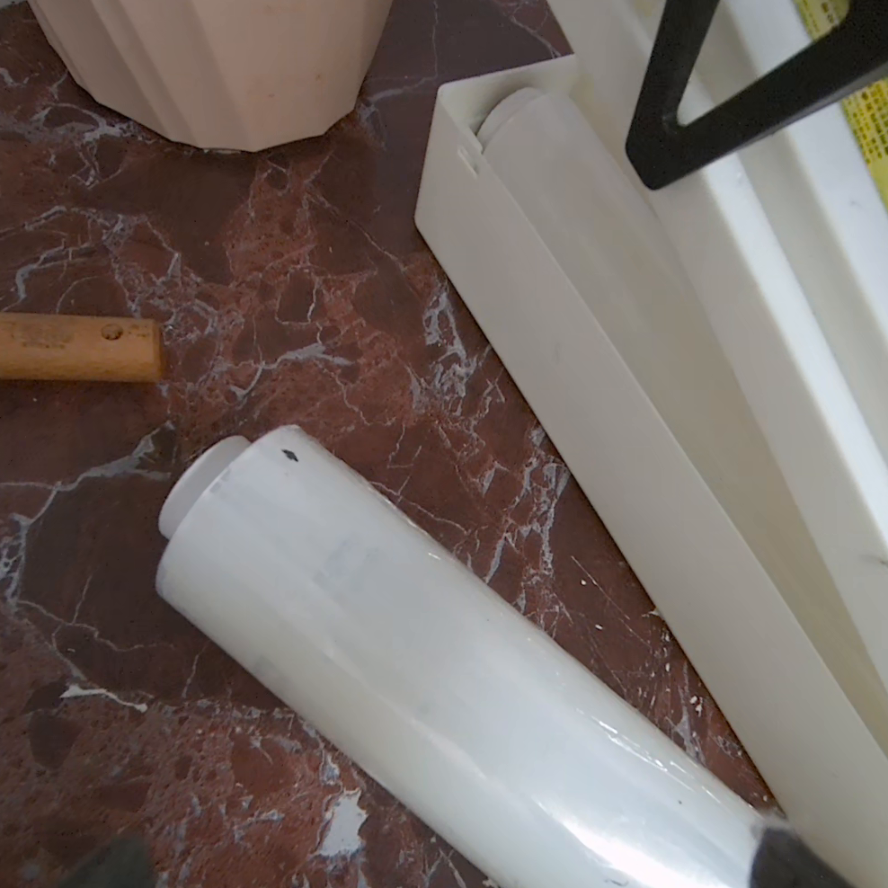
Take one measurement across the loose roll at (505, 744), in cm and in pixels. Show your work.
Physical size ~ 6.4 cm
Endpoints: (433, 830), (576, 661)
Apparent size = sqrt((576 - 433)**2 + (830 - 661)**2) = 221 px
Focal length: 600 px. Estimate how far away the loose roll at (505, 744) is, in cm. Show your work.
Depth = focal length * physical size / apparent size = 600 * 6.4 / 221 = 17.4 cm
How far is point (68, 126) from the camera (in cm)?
27.2
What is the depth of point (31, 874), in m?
0.18
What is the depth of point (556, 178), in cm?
22.7
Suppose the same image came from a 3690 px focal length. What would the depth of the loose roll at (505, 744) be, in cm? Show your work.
Depth = focal length * physical size / apparent size = 3690 * 6.4 / 221 = 106.9 cm
